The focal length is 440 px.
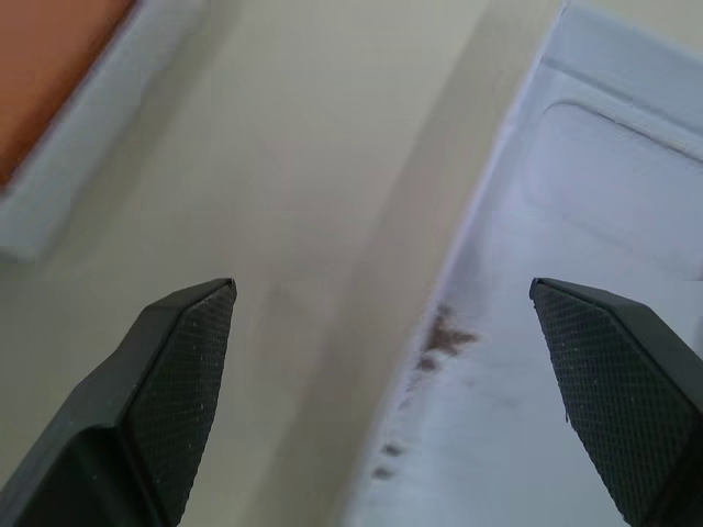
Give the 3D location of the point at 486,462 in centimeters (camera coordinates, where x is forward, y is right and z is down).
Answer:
(11.4, 3.7, 5.3)

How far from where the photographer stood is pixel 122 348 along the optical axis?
0.066 meters

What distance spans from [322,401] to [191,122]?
0.298 ft

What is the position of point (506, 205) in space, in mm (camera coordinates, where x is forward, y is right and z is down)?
(136, 51, -18)

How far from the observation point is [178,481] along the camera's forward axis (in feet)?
0.222

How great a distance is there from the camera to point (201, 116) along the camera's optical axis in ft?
0.434

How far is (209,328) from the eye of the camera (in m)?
0.085

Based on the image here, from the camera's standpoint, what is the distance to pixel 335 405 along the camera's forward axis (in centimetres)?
11.6

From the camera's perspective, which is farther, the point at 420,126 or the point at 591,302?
the point at 420,126

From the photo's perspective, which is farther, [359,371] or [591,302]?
[359,371]

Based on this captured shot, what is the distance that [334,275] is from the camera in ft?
0.411

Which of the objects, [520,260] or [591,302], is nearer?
[591,302]

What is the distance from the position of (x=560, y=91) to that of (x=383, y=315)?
0.339 feet

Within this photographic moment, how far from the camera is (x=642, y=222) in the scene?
14.1cm

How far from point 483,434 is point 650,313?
0.059m

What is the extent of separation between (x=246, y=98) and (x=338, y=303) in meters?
0.071

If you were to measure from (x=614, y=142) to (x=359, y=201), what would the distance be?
93 mm

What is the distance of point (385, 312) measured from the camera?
0.124 m

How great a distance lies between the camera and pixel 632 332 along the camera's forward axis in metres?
0.069

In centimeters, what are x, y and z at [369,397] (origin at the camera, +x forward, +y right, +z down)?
(11.7, 0.6, 3.7)

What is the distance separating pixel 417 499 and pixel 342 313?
52 mm
